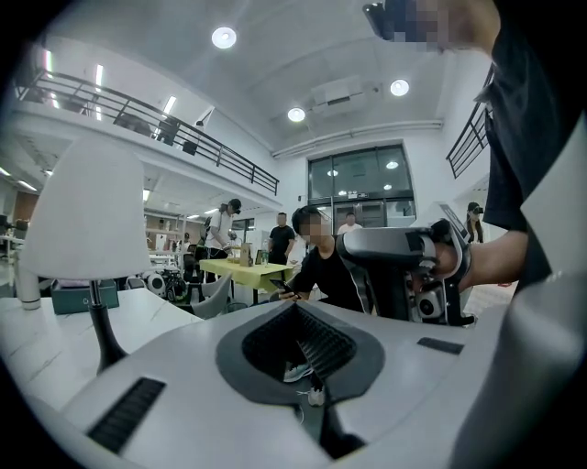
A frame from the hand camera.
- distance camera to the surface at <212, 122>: 9.6 ft.
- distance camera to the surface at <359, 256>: 0.4 ft.
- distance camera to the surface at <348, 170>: 14.5 ft.
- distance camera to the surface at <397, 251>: 0.4 ft.
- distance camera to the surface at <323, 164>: 16.2 ft.
